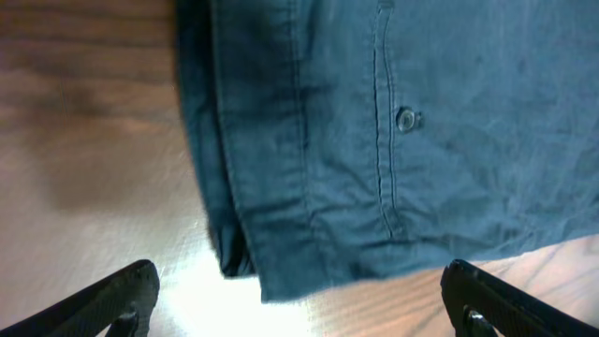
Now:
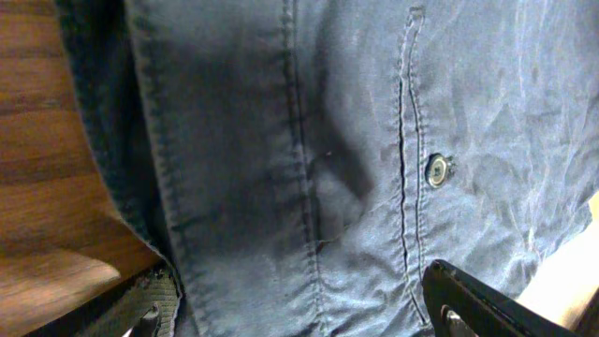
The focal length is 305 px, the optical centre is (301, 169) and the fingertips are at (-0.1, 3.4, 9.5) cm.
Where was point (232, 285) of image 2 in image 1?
[250, 153]
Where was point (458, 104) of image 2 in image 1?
[431, 77]
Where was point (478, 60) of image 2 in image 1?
[453, 46]
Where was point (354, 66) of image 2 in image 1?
[330, 32]
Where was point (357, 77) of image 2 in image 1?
[333, 39]
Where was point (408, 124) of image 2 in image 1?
[381, 81]
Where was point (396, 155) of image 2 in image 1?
[370, 102]
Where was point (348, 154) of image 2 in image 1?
[328, 89]
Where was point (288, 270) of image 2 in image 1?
[284, 154]
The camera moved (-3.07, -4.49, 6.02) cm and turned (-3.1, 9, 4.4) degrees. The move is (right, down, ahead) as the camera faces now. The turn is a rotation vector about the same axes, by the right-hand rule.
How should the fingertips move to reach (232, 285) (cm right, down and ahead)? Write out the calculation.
Match in image 1: (250, 153)
Lens distortion: small
With the camera's turn undone = (250, 153) rotated by (3.1, -9, -4.4) degrees = (197, 141)
Parallax in y = 141 - 285 = -144 px
Pixels from centre = 141 - 169 = -28 px
Depth = (focal length · move down - pixels from centre · move ahead) / parallax = (305 · (-4.49) - (-28) · 6.02) / (-144) = (-1369.45 - (-168.56)) / (-144) = -1200.89 / (-144) = 8.3 cm
Right of the camera = (x - centre x) · depth / focal length = (232 - 301) · 8.3 / 305 = -1.9 cm
Down from the camera = (y - centre y) · depth / focal length = (285 - 169) · 8.3 / 305 = 3.2 cm
Offset = (right, down, depth) - fingertips = (-1.9, 3.2, 8.3) - (-0.1, 3.4, 9.5) = (-1.8, -0.2, -1.2) cm
Would closing now pinch that exact spot? yes
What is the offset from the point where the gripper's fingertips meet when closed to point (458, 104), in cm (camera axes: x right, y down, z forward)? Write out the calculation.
Match in image 1: (431, 77)
Lens distortion: small
With the camera's turn undone = (431, 77) rotated by (3.1, -9, -4.4) degrees = (372, 56)
Parallax in x = 372 - 458 = -86 px
Pixels from centre = 372 - 301 = 71 px
Depth = (focal length · move right - pixels from centre · move ahead) / parallax = (305 · (-3.07) - 71 · 6.02) / (-86) = (-936.35 - 427.42) / (-86) = -1363.77 / (-86) = 15.9 cm
Right of the camera = (x - centre x) · depth / focal length = (458 - 301) · 15.9 / 305 = 8.2 cm
Down from the camera = (y - centre y) · depth / focal length = (104 - 169) · 15.9 / 305 = -3.4 cm
Offset = (right, down, depth) - fingertips = (8.2, -3.4, 15.9) - (-0.1, 3.4, 9.5) = (8.3, -6.8, 6.4) cm
Would closing now pinch that exact spot? no
